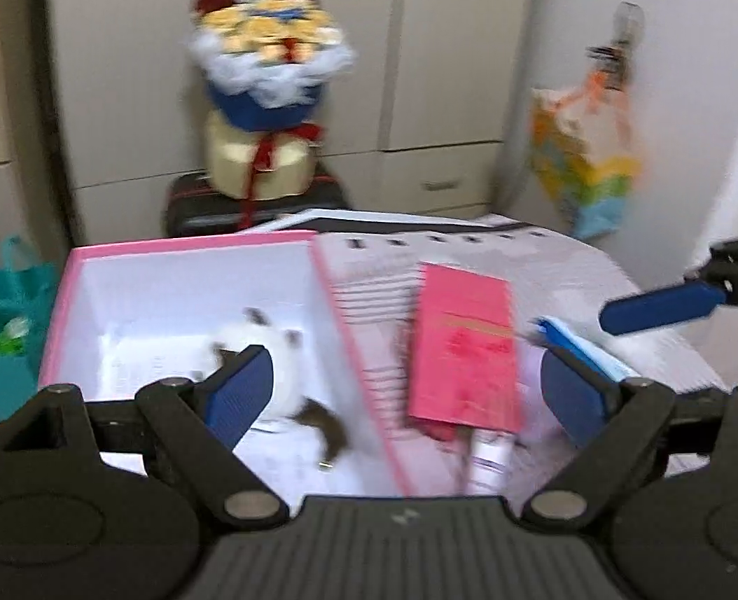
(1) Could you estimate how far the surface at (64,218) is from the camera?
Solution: 117.8 cm.
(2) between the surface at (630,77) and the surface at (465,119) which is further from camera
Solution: The surface at (465,119).
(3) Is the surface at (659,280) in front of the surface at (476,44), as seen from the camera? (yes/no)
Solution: Yes.
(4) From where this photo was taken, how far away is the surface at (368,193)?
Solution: 123.7 cm.
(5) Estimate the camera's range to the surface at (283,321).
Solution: 47.7 cm.
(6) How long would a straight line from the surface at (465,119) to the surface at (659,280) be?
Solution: 61.3 cm.
